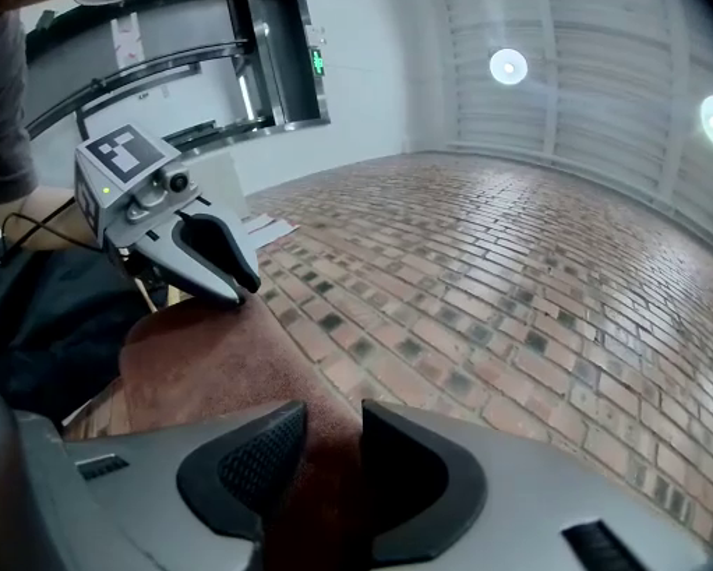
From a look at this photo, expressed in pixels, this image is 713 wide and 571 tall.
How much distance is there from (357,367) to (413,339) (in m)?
0.118

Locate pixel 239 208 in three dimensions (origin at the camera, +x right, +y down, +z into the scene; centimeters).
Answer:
(-70.1, -47.4, 112.7)

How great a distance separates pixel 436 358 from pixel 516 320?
0.209 meters

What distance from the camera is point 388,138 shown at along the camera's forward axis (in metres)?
2.740

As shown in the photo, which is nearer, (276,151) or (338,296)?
(338,296)

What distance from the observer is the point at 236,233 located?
0.186 m

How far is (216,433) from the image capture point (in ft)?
0.188

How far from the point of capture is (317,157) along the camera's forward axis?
222.9cm

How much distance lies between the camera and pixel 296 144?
2.015 metres

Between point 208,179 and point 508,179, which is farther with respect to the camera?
point 508,179

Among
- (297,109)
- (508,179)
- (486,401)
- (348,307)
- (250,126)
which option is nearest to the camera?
(486,401)

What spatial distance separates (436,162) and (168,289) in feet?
8.247

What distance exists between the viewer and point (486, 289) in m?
0.469

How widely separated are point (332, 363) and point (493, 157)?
3.541 m

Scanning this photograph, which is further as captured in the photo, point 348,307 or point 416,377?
point 348,307

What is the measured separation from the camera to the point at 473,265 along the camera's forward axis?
0.548 metres

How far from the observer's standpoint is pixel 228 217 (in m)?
0.187

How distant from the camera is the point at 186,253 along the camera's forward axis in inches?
5.42

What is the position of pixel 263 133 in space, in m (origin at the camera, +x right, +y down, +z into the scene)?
(-0.907, -1.550, 1.747)

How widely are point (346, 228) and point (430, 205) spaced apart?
433mm

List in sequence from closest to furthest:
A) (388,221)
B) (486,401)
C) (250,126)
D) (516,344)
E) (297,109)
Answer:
(486,401) → (516,344) → (388,221) → (250,126) → (297,109)

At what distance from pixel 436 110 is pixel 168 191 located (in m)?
4.255

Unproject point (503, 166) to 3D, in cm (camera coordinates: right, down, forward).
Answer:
(157.0, -126.1, 186.7)
